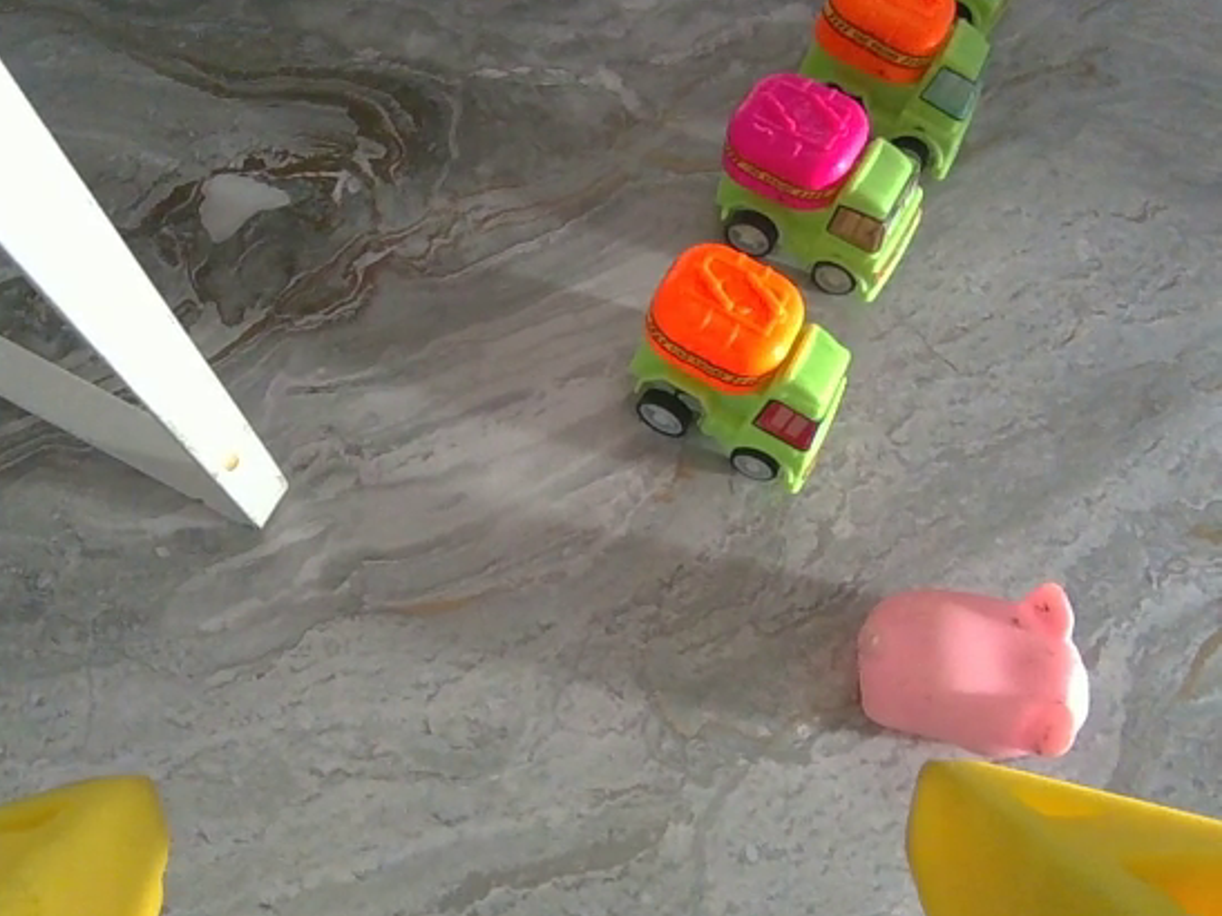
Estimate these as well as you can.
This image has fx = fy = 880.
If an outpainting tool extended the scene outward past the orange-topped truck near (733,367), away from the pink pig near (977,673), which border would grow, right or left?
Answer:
left
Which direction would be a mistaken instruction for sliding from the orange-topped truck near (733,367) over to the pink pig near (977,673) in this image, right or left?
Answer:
left
